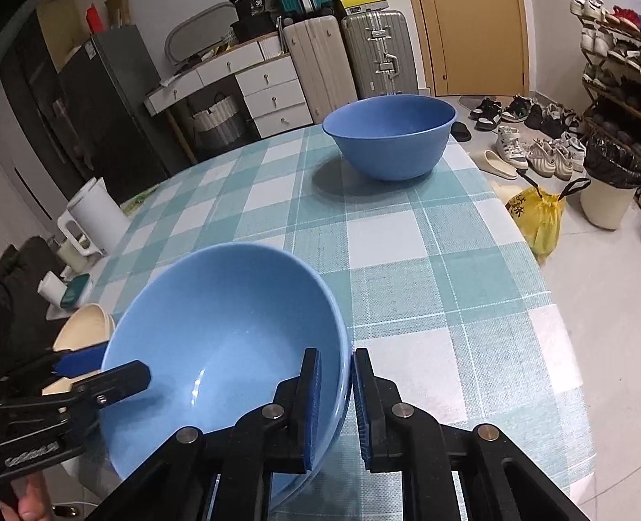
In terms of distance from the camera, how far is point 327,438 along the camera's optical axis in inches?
3.55

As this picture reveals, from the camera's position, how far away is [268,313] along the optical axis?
7.17 inches

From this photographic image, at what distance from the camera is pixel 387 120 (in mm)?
375

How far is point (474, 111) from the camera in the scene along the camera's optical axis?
136.8 centimetres

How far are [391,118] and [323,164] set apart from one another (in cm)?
13.0

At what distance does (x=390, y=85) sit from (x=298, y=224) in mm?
1467

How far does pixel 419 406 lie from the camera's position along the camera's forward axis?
16.7 centimetres

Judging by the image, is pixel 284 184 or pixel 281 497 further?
pixel 284 184

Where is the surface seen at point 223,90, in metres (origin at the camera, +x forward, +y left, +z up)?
(1.730, 0.729, 1.286)

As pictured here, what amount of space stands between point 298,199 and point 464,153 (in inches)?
10.08

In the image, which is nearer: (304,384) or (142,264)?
(304,384)

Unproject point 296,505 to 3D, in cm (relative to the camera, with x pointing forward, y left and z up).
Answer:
(13.8, 1.9, -16.7)

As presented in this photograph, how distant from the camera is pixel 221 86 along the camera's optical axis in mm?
1709

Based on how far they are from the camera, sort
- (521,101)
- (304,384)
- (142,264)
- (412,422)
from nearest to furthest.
(412,422) < (304,384) < (142,264) < (521,101)

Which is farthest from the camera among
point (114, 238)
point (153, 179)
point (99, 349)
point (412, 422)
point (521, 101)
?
point (153, 179)

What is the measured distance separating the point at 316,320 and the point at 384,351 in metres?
0.085

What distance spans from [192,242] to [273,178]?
0.547ft

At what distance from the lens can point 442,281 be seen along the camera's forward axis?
9.08 inches

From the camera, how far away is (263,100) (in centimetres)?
147.5

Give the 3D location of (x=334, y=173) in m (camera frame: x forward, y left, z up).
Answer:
(0.402, -0.019, 0.129)

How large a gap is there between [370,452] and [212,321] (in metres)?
0.164

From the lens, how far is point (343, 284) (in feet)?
0.853

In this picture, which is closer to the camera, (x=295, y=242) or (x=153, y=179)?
(x=295, y=242)
